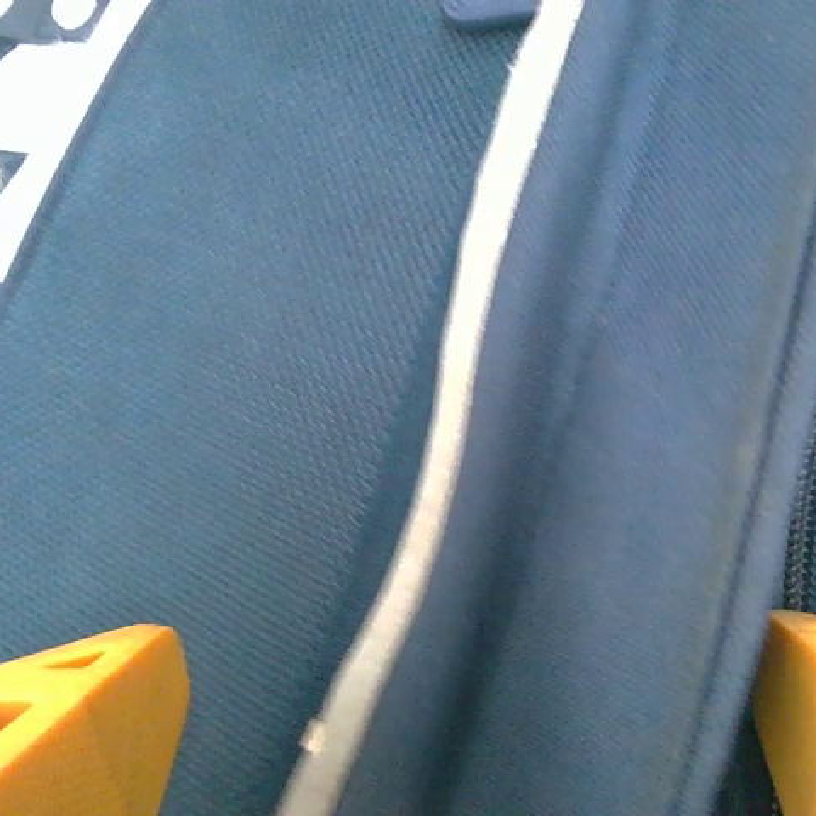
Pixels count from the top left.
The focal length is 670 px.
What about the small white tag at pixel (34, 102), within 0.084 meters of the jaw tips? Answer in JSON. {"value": false}
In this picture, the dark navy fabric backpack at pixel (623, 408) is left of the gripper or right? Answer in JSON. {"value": "right"}
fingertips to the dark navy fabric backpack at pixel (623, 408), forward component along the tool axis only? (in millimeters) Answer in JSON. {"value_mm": 15}
